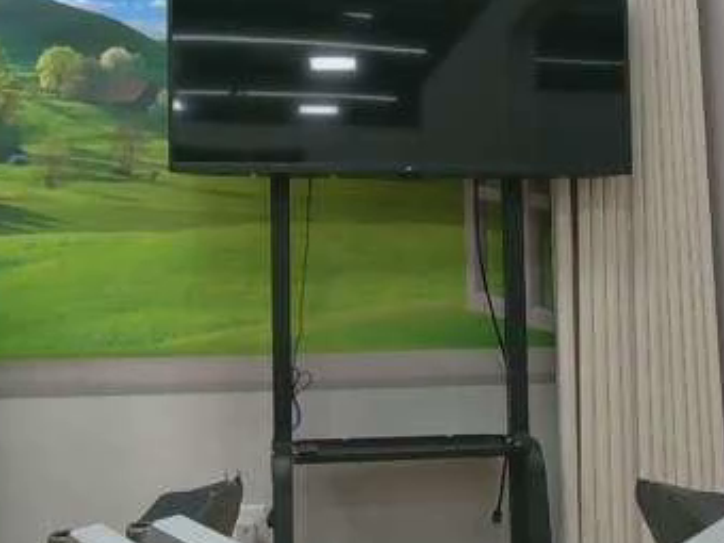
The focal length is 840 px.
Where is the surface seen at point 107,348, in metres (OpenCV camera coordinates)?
(-0.567, 0.172, 1.879)

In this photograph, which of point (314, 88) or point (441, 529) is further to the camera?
point (441, 529)

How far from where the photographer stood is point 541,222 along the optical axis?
1941 mm

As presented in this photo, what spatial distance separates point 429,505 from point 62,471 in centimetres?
82.1

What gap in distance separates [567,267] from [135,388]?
99.9 cm

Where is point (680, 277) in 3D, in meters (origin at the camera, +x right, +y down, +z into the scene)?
(0.703, 0.014, 1.808)

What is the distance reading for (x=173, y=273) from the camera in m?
1.90

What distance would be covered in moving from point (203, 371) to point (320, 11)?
81.7 cm

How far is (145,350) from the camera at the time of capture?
1882mm

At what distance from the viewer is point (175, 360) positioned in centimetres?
188.4

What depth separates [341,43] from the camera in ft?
5.57

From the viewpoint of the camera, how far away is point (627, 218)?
1820mm

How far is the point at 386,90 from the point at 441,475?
0.87 metres

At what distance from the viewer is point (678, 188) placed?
1824 millimetres

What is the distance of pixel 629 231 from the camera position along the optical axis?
1.82 m

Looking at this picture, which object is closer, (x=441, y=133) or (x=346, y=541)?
(x=441, y=133)

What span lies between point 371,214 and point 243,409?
1.744 feet

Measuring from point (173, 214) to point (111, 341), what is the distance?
1.042 ft

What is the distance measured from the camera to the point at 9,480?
1848 millimetres

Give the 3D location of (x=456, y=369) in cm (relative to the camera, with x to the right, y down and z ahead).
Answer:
(21.8, 22.6, 190.9)

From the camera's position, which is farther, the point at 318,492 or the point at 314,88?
the point at 318,492
